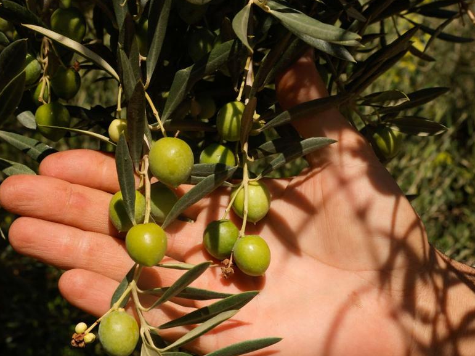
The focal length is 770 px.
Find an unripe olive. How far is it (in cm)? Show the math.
Position in the image: (171, 160)
Endpoints: (161, 138), (180, 183)
Apparent size = √((180 − 161)² + (183 − 138)²) = 49 px
Actual size ≈ 2.0 cm
Distance = focal length × actual size / apparent size = 770 × 2.0 / 49 = 31.4 cm
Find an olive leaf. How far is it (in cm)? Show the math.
Position in the image: (210, 310)
Endpoints: (158, 327), (257, 293)
Apparent size = √((257 − 158)² + (327 − 293)²) = 105 px
Actual size ≈ 4.6 cm
Distance = focal length × actual size / apparent size = 770 × 4.6 / 105 = 33.7 cm
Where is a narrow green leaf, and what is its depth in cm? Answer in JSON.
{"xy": [232, 351], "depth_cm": 32.7}
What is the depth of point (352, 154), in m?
0.424
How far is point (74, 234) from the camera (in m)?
0.426
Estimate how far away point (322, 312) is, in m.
0.445
